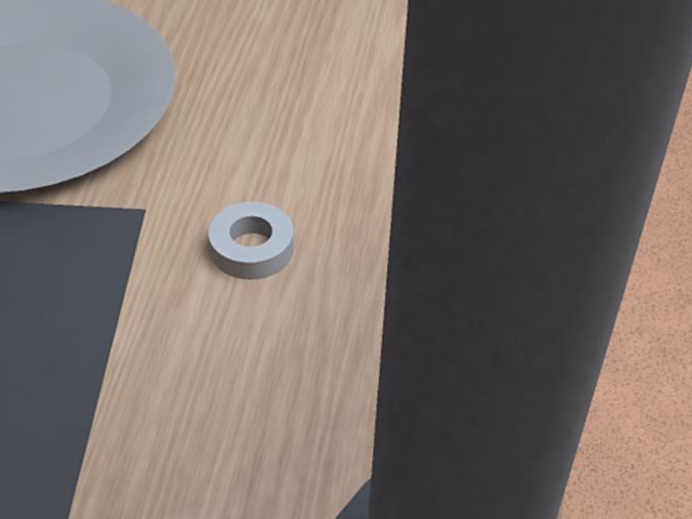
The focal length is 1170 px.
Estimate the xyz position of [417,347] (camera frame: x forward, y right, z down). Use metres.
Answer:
(0.357, 0.022, 0.027)

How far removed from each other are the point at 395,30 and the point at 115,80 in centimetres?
25.7

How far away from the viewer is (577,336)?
0.34 metres

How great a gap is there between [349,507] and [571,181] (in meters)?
0.26

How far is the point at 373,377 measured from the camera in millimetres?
799

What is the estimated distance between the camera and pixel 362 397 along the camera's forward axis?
31.03 inches

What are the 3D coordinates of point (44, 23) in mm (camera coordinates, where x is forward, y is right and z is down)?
(1049, -270, -212)

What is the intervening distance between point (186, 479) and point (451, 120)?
501 mm

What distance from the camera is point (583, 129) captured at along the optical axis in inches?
10.94

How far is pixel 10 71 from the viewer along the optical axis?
39.81 inches

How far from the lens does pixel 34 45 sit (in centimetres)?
103.6

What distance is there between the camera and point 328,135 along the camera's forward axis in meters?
0.97

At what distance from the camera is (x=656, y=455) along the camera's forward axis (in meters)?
1.49

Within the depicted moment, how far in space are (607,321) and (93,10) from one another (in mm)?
803

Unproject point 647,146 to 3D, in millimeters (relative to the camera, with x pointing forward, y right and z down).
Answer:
(292, 75, -28)

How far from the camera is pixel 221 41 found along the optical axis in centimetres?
105.2

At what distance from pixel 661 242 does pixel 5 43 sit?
3.480ft
